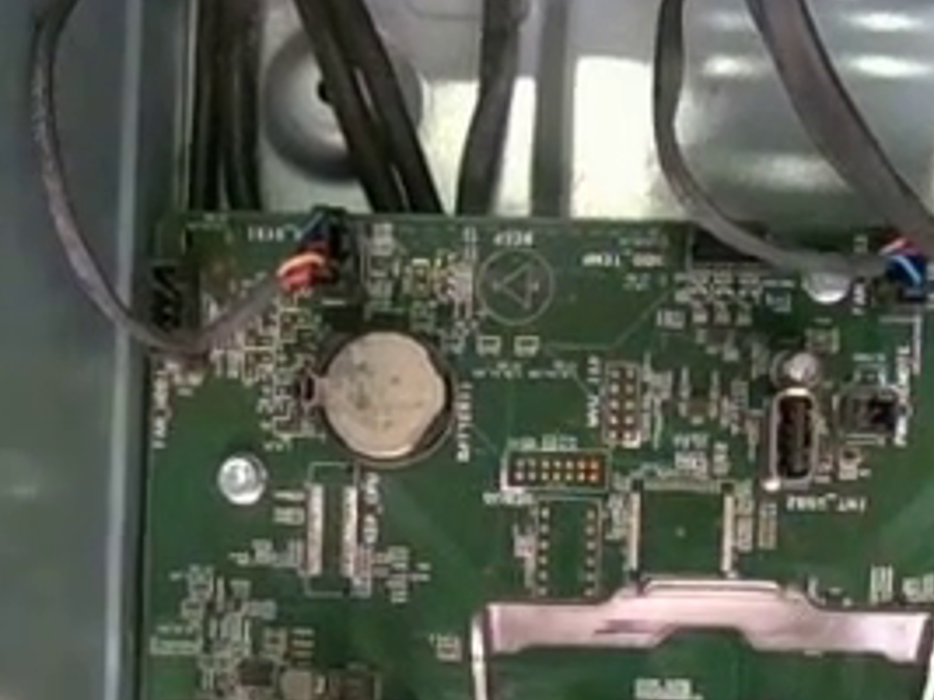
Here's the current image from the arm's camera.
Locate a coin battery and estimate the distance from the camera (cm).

(383, 393), 22 centimetres

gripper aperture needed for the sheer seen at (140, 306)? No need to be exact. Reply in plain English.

No sheer in view, so I can't say.

